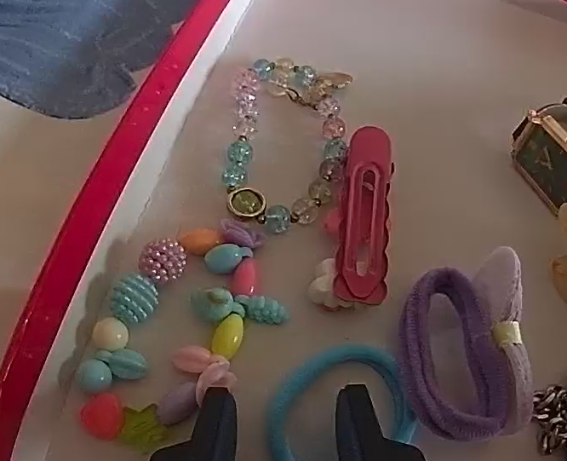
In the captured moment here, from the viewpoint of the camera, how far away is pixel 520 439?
0.415ft

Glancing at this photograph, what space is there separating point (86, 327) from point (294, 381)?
0.06 m

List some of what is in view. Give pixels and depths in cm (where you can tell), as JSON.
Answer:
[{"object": "colourful bead bracelet", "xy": [157, 334]}, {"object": "clear bead bracelet", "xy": [277, 146]}, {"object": "blue hair tie", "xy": [309, 436]}, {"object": "shallow red tray", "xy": [106, 164], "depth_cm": 13.8}, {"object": "pink hair clip", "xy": [364, 215], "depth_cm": 15.3}, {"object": "purple bow tie", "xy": [471, 360]}]

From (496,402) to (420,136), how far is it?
100mm

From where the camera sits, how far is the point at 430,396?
0.12 metres

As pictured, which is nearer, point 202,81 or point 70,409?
point 70,409

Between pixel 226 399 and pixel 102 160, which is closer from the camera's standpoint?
pixel 226 399

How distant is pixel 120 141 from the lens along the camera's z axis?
143 mm

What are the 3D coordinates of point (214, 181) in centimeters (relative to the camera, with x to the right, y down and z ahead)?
(-2.1, -1.5, 16.4)

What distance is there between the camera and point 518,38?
225 millimetres

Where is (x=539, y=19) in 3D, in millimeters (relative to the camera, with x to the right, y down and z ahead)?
(132, -112, 235)

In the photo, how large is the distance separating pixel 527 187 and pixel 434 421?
98mm

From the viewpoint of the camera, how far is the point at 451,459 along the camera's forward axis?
12.3cm

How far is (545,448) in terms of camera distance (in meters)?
0.12

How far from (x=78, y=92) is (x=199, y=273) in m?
0.08

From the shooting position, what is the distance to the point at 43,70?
0.17 meters

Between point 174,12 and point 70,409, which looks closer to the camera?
point 70,409

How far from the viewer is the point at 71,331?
0.13 m
